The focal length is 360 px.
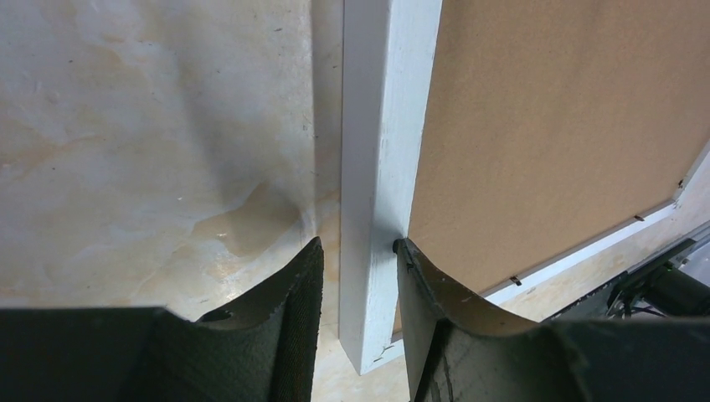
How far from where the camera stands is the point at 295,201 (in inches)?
5.62

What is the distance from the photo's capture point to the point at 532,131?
181 millimetres

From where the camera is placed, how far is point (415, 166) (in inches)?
5.07

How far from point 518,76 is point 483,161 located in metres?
0.040

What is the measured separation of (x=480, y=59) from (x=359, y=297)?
0.112 meters

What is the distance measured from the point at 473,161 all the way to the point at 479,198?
0.024m

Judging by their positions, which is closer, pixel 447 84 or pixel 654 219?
pixel 447 84

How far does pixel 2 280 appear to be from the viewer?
0.105 metres

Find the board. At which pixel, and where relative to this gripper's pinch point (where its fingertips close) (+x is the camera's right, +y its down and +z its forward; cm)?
(544, 125), offset (9.3, -5.8, 3.4)

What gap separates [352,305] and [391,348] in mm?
41

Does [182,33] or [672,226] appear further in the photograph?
[672,226]

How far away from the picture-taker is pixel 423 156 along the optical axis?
0.150 metres

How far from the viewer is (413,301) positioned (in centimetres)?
10.2

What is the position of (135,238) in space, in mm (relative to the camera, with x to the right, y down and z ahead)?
(-74, 12, 118)

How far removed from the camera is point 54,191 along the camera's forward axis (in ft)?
0.327

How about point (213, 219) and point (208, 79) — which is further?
point (213, 219)

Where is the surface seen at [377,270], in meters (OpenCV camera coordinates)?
(0.007, 0.029, 0.150)

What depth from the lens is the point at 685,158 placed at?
0.981 feet
